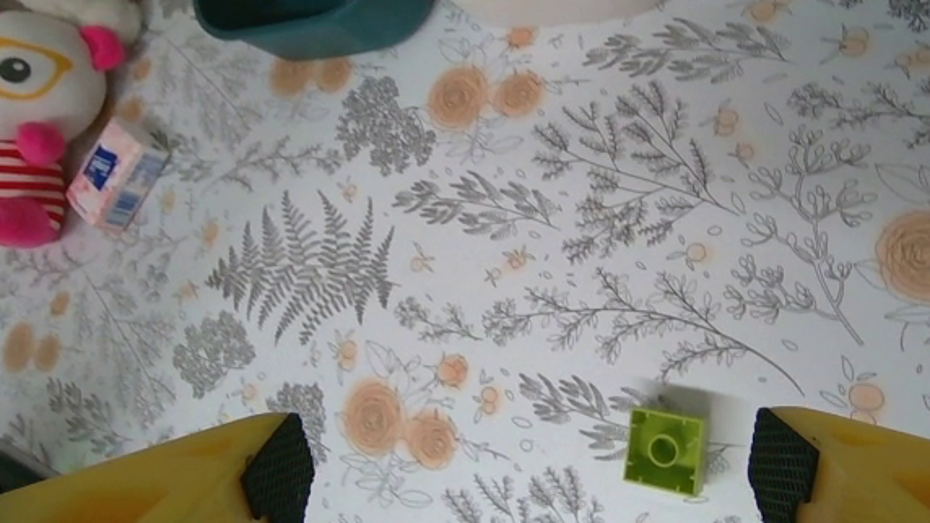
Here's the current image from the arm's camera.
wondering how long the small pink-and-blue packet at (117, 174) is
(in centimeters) 7.9cm
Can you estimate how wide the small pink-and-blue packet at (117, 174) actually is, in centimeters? 5.6cm
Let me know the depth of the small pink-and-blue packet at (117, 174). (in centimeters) 47.0cm
